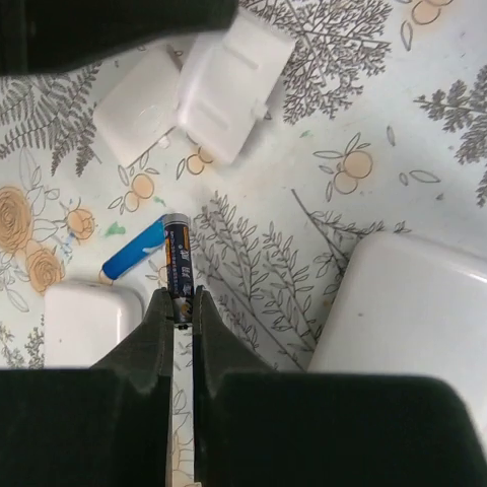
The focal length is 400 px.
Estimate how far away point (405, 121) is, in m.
0.136
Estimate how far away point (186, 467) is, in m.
0.191
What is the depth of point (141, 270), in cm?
19.3
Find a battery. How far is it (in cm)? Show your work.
Location: (175, 222)
Endpoints: (175, 213), (183, 327)
Size in the image = sqrt((183 - 175)^2 + (327 - 213)^2) = 114 px
Real size ≈ 4.3 cm
Distance from the camera = focal length * real size / size in the image = 400 * 4.3 / 114 = 15.1 cm
